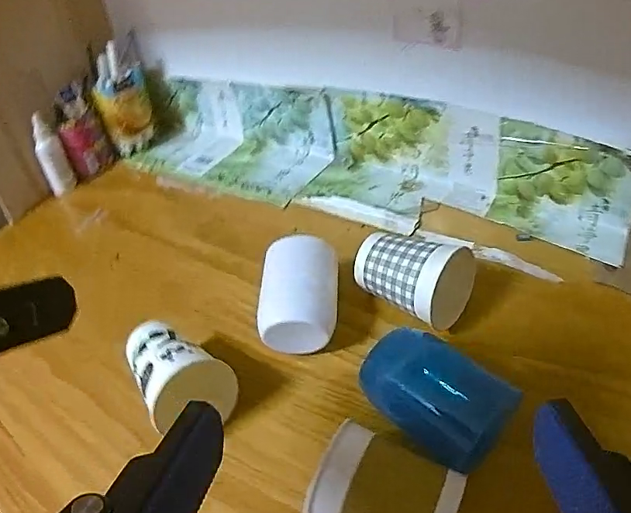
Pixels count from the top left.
Using depth, how far is the brown-sleeved cup seen at x=383, y=493 from pixel x=197, y=370? A rough figure will do. Reply in plain English.
Around 6 inches.

Please report the distance between the lens and the brown-sleeved cup seen at x=383, y=493. A rough figure will do. Reply in plain English.
It's 10 inches away.

In three-dimensional space, how far apart are pixel x=304, y=319 and pixel x=595, y=114? A rough figure will do. Reply in plain English.
Close to 13 inches.

Say how much deeper pixel x=456, y=171 sits than pixel x=197, y=370. A rough figure will do. Reply in plain English.
7 inches more distance.

Depth difference? pixel x=132, y=283 vs. pixel x=517, y=374. A rough figure will do. Reply in plain English.
Pixel x=132, y=283 sits 6 inches further back.

